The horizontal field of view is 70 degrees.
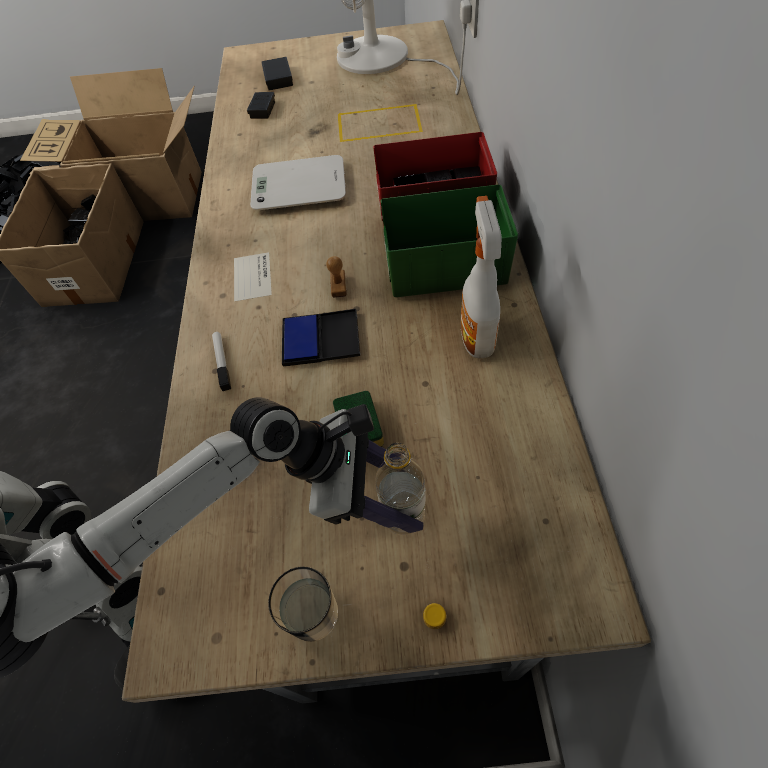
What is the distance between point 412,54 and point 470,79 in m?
0.274

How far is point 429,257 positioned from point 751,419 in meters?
0.630

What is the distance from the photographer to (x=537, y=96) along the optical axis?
0.924 meters

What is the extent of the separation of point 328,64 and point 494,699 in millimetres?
1851

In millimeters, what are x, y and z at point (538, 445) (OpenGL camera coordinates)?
(248, -99, -877)

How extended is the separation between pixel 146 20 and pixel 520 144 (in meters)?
2.713

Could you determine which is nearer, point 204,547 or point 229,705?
point 204,547

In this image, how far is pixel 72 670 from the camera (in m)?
1.580

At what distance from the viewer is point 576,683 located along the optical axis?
43.61 inches

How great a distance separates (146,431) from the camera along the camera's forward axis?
2016mm

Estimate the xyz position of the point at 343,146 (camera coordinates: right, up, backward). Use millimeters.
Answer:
(-102, 598, -1377)

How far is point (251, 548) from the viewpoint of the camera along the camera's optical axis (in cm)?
81.9

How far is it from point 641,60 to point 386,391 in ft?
1.917

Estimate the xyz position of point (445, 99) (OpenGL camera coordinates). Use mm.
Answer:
(164, 761, -1462)

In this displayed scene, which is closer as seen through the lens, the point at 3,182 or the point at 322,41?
the point at 322,41

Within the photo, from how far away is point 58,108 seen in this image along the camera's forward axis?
3.150m

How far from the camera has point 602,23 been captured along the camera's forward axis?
2.151 feet

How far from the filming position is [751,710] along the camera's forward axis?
20.33 inches

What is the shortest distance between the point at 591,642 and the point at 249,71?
1.701 meters

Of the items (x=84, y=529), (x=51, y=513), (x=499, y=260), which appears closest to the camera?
(x=84, y=529)

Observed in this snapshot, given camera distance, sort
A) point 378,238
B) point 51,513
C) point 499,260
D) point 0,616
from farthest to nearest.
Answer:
point 51,513
point 378,238
point 499,260
point 0,616

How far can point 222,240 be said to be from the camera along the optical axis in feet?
3.979

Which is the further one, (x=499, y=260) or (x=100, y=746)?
(x=100, y=746)
